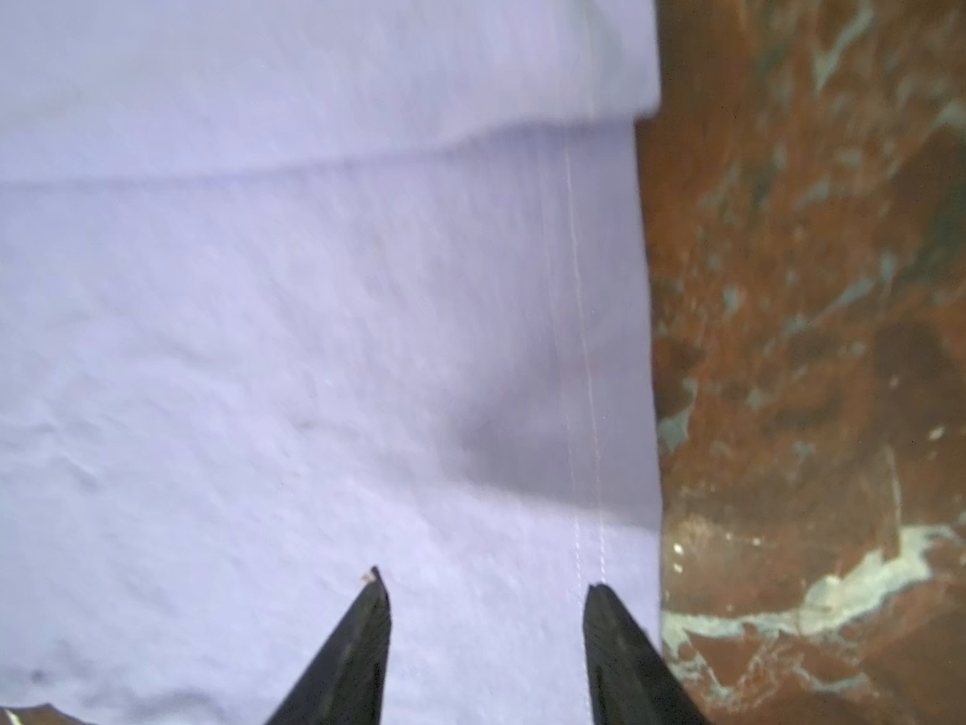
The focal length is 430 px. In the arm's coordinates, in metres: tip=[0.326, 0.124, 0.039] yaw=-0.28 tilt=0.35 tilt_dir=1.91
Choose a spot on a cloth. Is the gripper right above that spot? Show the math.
Cloth: at (264, 346)
Where the gripper would land: (498, 525)
Gap right in the image ≈ -0.066 m
Gap up in the image ≈ 0.046 m
Image right, in the arm's axes = (cos(yaw), sin(yaw)) = (cos(-0.28), sin(-0.28)) = (0.961, -0.276)
Image up, in the arm's axes = (-sin(yaw), cos(yaw)) = (0.276, 0.961)
Move = gap right × image right + gap up × image up = -0.066 × (0.961, -0.276) + 0.046 × (0.276, 0.961) = (-0.051, 0.062) m
New position = tip + move = (0.326, 0.124) + (-0.051, 0.062) = (0.275, 0.186) m
Distance to move = √((-0.051)² + 0.062²) = 0.080 m
Lined up (within 0.02 m)? 0.080 ≥ 0.02, so no
